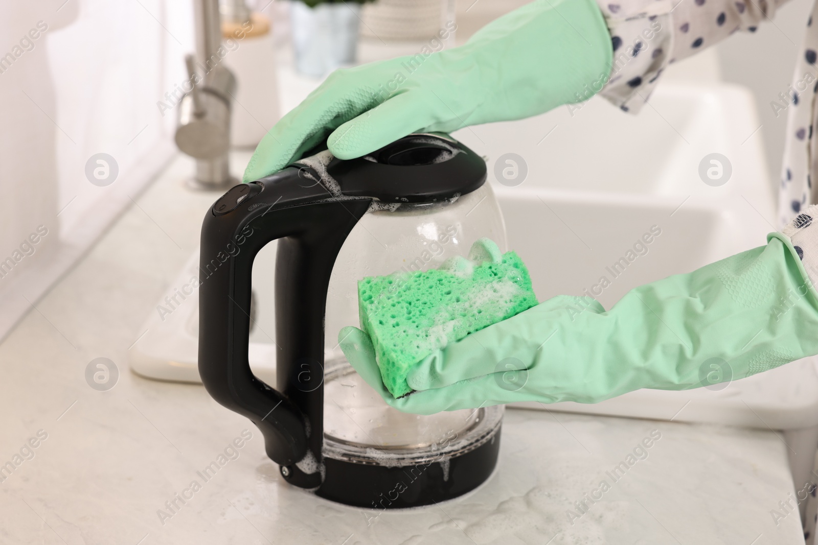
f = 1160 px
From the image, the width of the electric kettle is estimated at 0.199 metres.
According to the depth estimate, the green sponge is 0.714 metres from the camera.
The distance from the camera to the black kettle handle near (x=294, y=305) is 0.745 metres.
